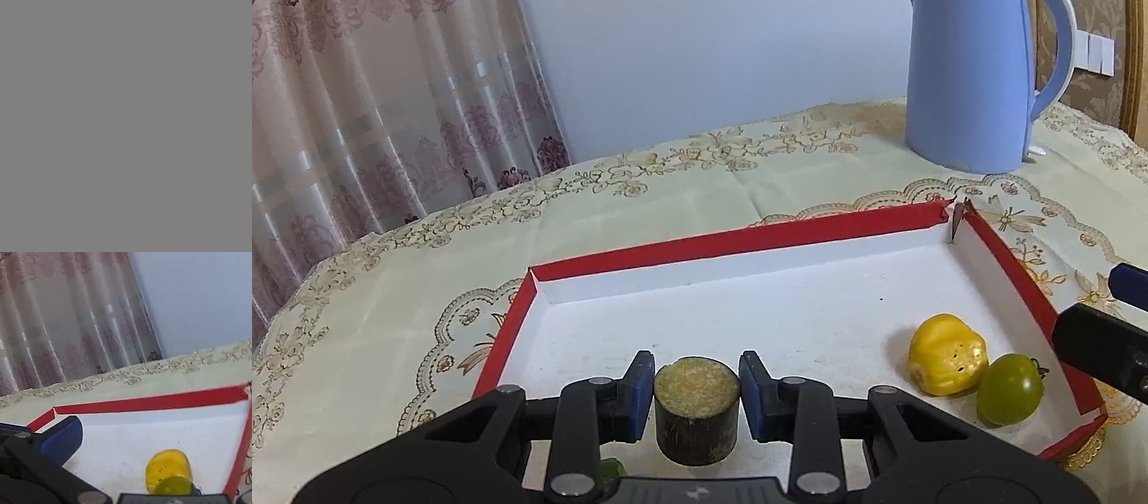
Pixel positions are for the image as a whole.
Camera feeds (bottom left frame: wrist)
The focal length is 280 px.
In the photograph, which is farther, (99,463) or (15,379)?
(15,379)

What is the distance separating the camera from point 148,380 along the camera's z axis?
1.774ft

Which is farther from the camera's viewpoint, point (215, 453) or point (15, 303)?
point (15, 303)

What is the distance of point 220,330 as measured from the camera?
114.3 cm

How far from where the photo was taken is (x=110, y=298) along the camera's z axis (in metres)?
1.321

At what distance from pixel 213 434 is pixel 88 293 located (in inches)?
44.09

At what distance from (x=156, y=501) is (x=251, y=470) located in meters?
0.182

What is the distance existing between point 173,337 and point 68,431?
1273 mm

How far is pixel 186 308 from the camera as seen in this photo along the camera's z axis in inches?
48.25

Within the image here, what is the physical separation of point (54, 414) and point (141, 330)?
3.430 ft

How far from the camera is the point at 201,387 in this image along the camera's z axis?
41.2cm

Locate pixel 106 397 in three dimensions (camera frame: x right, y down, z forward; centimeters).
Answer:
(-3.7, 3.6, 53.1)

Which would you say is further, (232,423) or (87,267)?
(87,267)

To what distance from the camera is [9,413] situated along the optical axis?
64.5cm

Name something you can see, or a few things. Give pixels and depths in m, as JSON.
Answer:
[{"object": "yellow fruit", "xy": [167, 465], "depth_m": 0.220}]

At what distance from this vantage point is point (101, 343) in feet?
4.297

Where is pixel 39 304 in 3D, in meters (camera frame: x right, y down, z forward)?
(-0.359, -0.287, 1.074)

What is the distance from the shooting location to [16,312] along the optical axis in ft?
3.503
